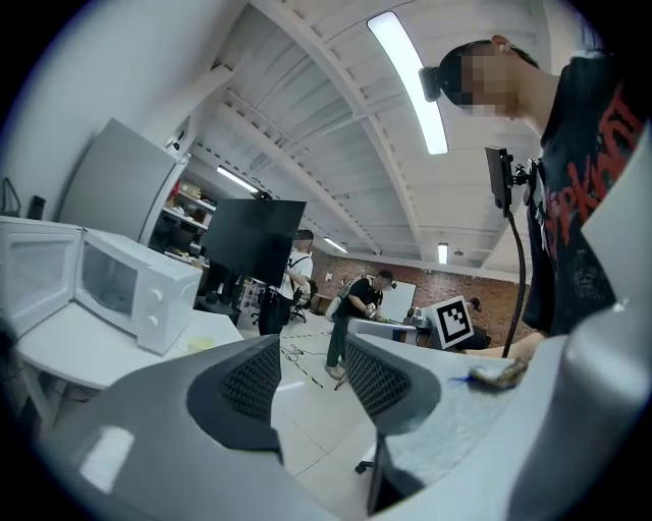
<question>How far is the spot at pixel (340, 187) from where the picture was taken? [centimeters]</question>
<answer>274.0 centimeters or so.</answer>
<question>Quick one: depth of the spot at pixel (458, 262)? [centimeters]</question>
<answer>Around 365.8 centimeters.</answer>
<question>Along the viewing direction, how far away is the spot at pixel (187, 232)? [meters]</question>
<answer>2.176 meters from the camera.</answer>
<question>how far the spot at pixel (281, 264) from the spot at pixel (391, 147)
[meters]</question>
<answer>About 1.891 meters.</answer>
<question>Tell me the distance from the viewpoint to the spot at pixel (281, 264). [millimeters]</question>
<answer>Depth: 1152 millimeters.</answer>
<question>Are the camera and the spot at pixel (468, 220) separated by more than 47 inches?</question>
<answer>yes</answer>
